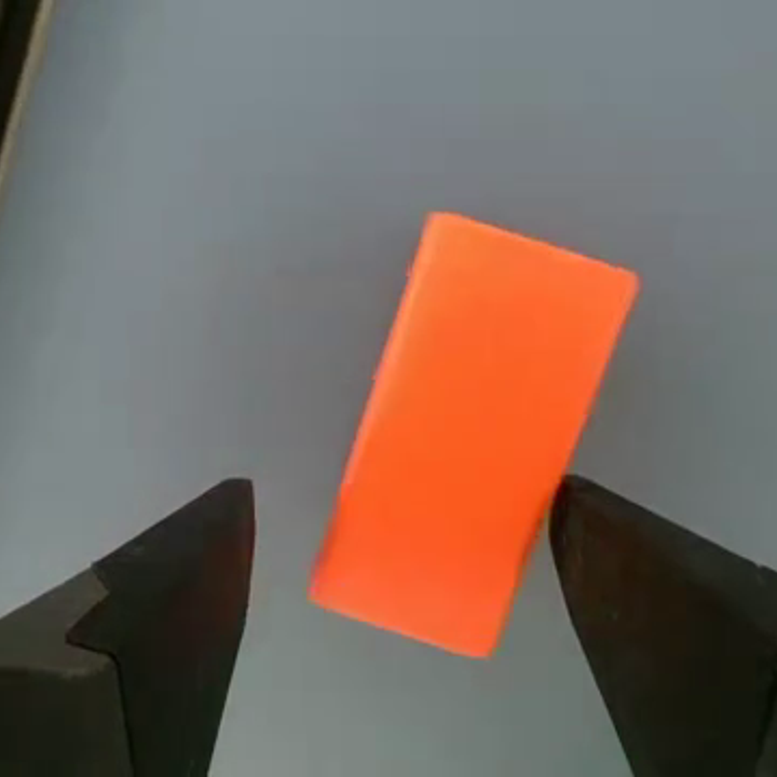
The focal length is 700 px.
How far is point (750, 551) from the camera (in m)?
0.127
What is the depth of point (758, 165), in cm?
11.6
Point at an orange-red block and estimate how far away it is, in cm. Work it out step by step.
Location: (516, 305)
Opposite edges: (405, 633), (536, 241)
Size in the image = √((536 − 405)² + (633 − 241)²) = 413 px
Real size ≈ 6.2 cm
Depth = focal length × real size / size in the image = 700 × 6.2 / 413 = 10.5 cm
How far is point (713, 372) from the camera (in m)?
0.122
